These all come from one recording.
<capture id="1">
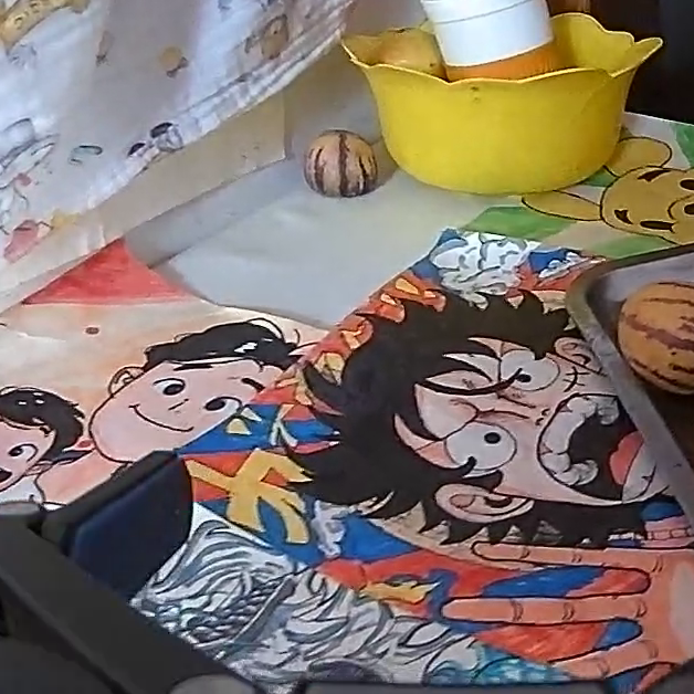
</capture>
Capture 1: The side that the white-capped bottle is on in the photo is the right.
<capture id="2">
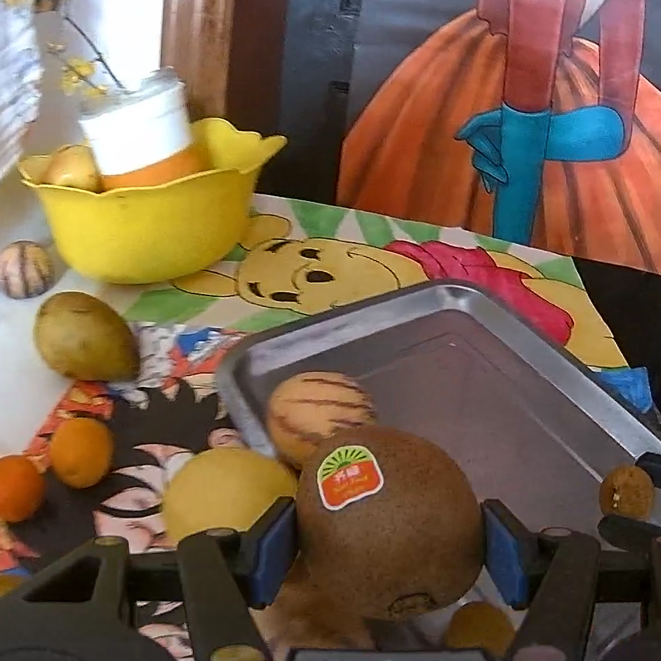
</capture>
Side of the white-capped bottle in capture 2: left.
